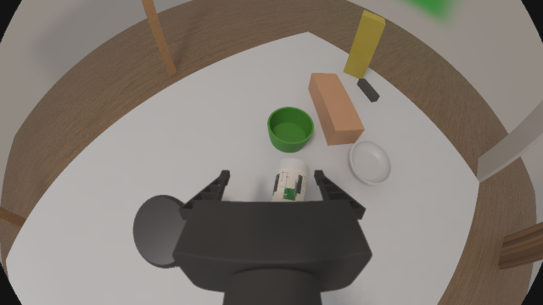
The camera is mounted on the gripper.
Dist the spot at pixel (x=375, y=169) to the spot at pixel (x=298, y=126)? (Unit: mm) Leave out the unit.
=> 164
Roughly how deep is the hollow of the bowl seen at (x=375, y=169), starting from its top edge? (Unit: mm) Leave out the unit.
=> 16
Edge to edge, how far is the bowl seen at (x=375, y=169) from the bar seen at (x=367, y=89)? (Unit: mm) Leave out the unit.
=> 137
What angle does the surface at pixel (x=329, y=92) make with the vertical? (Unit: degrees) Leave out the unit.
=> 90
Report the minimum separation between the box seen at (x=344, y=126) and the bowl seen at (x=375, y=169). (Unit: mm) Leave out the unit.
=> 6
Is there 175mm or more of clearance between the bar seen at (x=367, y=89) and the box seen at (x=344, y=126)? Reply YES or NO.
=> NO
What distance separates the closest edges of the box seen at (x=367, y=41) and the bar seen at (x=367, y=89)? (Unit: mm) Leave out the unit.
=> 16
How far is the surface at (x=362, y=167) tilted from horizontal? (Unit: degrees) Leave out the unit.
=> 0
